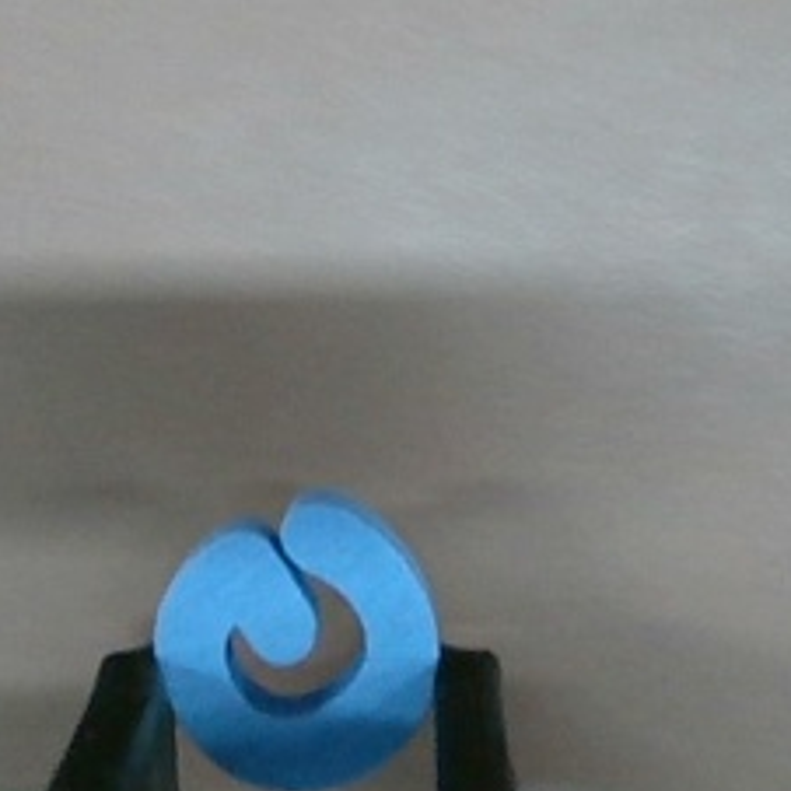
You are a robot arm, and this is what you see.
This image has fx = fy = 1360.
depth of the blue curled letter
=> 146 mm
The blue curled letter — how wide is it in reality?
=> 30 mm
